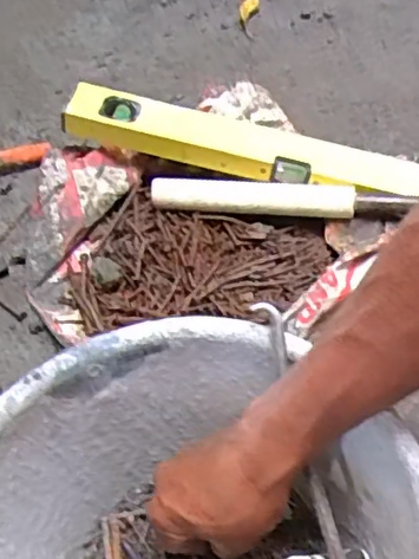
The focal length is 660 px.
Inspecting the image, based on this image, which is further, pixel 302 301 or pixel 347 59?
pixel 347 59

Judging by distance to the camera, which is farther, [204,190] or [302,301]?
[204,190]

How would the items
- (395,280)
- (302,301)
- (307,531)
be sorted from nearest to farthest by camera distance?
(395,280)
(307,531)
(302,301)

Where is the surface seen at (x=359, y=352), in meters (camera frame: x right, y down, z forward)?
(0.075, 0.036, 0.325)

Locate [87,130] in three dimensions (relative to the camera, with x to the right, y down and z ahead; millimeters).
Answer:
(-124, -150, 724)

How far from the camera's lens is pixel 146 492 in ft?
1.698

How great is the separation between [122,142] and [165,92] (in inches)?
8.36

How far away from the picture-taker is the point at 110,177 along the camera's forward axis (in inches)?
29.19

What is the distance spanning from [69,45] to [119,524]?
70.8 cm

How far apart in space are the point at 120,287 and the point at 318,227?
0.729ft

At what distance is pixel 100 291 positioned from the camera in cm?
67.7

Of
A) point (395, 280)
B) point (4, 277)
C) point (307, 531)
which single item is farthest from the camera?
point (4, 277)

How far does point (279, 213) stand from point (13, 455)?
0.414 meters

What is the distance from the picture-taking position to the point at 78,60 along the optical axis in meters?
0.965

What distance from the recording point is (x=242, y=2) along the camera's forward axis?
1050mm

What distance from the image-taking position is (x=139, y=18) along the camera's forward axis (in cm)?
103.8

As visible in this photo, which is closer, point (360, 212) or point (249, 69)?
point (360, 212)

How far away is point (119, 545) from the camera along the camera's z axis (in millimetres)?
490

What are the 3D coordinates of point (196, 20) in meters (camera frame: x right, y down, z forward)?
(-0.016, -0.369, 1.027)

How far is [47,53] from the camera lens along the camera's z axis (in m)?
0.975

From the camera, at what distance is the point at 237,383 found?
45.5 centimetres

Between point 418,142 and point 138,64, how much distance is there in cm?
39.1

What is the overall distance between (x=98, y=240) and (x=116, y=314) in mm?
99
